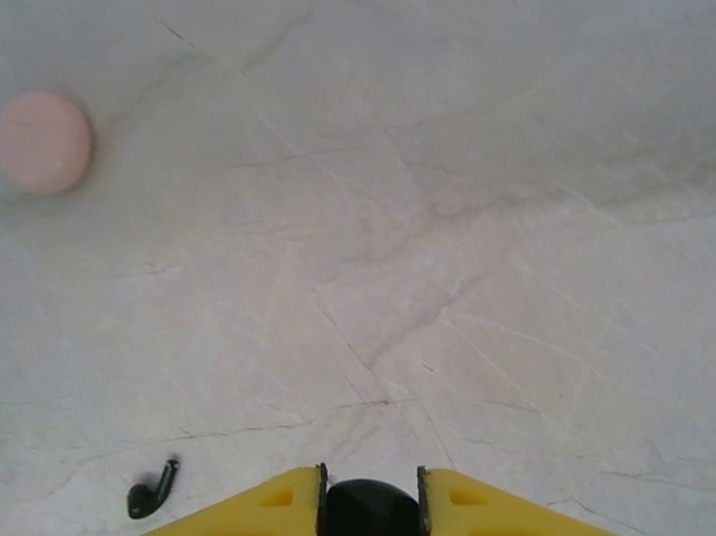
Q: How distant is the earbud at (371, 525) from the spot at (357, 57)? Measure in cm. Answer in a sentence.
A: My estimate is 20.7 cm.
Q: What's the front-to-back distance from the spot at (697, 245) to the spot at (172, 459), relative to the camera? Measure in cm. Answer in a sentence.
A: The gap is 5.3 cm.
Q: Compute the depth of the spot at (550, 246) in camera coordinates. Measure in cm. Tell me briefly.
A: Approximately 21.6 cm.
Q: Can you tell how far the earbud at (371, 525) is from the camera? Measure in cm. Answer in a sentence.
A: The depth is 8.3 cm.
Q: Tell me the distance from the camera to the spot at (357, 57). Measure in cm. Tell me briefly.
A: Estimated at 24.2 cm.
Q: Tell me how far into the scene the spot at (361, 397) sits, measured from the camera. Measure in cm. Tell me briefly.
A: Estimated at 23.2 cm.
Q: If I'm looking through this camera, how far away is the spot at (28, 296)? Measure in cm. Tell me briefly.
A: About 28.3 cm.
